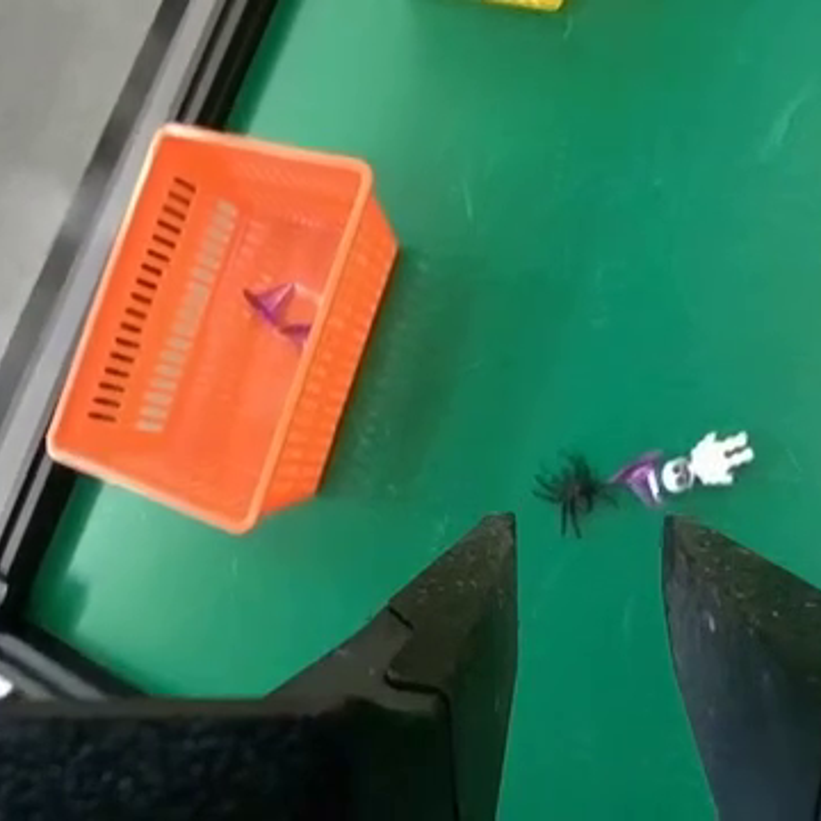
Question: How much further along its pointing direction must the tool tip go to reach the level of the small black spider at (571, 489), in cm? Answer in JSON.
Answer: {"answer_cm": 18.0}

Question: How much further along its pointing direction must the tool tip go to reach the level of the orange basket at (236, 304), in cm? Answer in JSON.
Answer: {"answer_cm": 26.0}

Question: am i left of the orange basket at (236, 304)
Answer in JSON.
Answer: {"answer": false}

